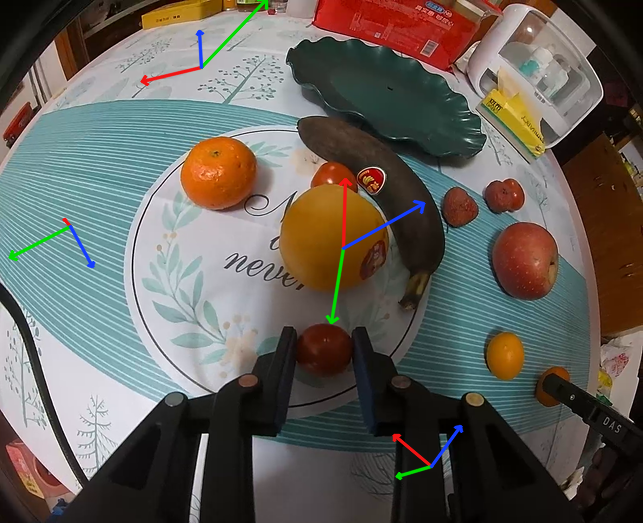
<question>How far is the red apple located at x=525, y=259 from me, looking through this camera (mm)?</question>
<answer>That's 134 mm.</answer>
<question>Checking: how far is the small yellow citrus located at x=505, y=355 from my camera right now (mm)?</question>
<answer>Maybe 129 mm.</answer>
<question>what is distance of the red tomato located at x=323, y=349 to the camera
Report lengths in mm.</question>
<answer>I'd say 109 mm.</answer>
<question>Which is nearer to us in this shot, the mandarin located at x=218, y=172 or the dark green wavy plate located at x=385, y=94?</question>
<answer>The mandarin is closer.</answer>
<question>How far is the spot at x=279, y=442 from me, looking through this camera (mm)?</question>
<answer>Looks like 110 mm.</answer>
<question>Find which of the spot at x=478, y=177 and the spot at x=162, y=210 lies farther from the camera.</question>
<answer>The spot at x=478, y=177 is further away.</answer>
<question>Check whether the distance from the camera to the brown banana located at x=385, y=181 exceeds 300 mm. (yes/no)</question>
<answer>No</answer>
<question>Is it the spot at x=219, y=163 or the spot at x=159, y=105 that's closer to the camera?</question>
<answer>The spot at x=219, y=163 is closer to the camera.</answer>
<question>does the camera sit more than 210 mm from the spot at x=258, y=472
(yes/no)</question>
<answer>No</answer>
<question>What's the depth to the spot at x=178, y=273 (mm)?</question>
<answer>Roughly 125 mm from the viewpoint.</answer>
